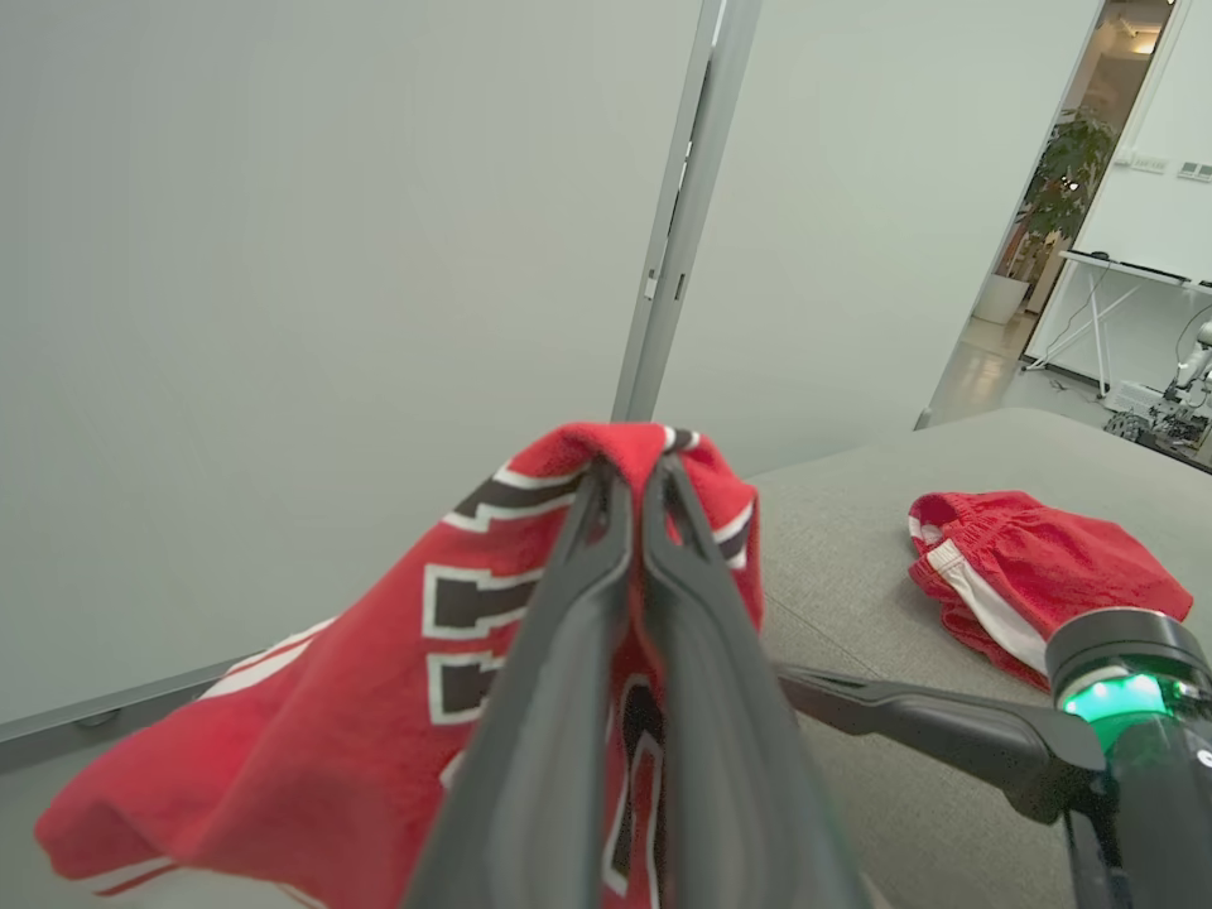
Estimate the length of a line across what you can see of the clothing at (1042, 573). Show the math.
True size ≈ 12.0 cm
Opposite edges: (998, 666), (1071, 513)
Size in the image = √((1071 - 998)² + (666 - 513)²) = 170 px
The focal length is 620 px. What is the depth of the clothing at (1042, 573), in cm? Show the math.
Distance = focal length × true size / size in the image = 620 × 12.0 / 170 = 43.8 cm
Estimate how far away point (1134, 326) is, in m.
3.200
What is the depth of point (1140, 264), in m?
3.159
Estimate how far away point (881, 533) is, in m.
0.550
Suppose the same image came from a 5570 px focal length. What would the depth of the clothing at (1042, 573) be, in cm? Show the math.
Distance = focal length × true size / size in the image = 5570 × 12.0 / 170 = 393.2 cm
